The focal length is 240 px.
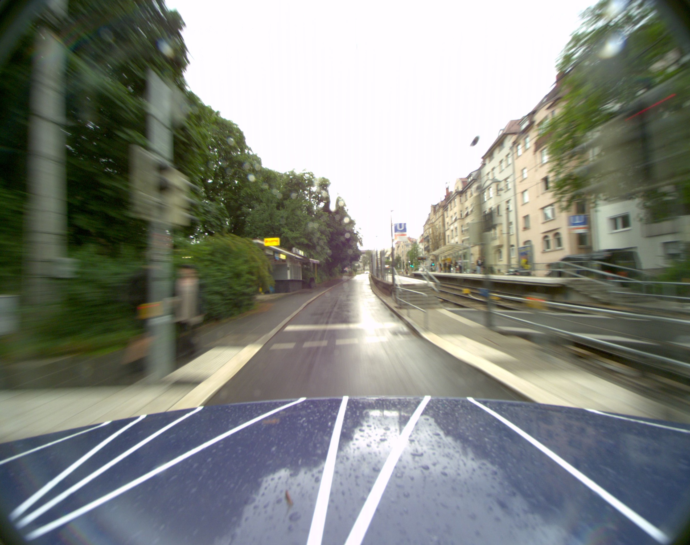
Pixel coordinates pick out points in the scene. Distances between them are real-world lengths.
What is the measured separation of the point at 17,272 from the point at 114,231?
242cm

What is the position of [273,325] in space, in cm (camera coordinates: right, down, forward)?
(-236, 161, 785)

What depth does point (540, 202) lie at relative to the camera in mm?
28517

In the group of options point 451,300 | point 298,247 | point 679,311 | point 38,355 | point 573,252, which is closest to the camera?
point 38,355

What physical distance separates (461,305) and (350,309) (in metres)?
6.25

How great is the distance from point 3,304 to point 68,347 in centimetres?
209

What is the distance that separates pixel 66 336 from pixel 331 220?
29753mm

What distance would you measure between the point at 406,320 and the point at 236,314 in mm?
6132

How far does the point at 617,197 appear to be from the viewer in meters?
2.59

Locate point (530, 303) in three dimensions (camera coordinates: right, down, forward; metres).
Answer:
(9.92, 1.50, 13.04)

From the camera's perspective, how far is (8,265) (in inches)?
255

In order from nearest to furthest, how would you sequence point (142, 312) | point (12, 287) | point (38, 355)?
point (142, 312) < point (38, 355) < point (12, 287)

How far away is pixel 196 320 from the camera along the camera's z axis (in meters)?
4.27

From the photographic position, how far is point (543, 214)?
92.3 ft

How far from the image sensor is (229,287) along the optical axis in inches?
331

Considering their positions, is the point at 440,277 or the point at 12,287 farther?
the point at 440,277

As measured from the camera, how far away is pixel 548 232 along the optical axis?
27.4 metres

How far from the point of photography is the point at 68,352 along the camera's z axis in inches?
177

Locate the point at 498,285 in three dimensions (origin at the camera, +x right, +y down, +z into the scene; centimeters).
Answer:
(1174, 81, 1866)

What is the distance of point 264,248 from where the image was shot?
13.8m

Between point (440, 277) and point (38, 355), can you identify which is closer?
point (38, 355)

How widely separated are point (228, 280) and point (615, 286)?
14734mm

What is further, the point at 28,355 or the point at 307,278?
the point at 307,278
